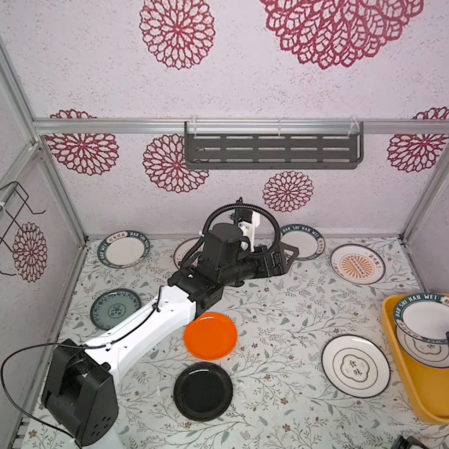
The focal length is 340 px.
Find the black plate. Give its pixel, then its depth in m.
(203, 391), 0.876 m
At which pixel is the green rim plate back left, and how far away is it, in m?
(118, 250), 1.206 m
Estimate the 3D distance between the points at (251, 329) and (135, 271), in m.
0.438
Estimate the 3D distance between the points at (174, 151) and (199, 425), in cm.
76.7
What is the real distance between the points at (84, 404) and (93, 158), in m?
0.827
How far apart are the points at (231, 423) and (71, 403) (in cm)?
47.3
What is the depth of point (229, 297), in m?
1.079
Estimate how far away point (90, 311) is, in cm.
102.4
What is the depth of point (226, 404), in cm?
84.8
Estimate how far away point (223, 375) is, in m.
0.892
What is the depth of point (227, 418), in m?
0.846
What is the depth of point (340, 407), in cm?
86.2
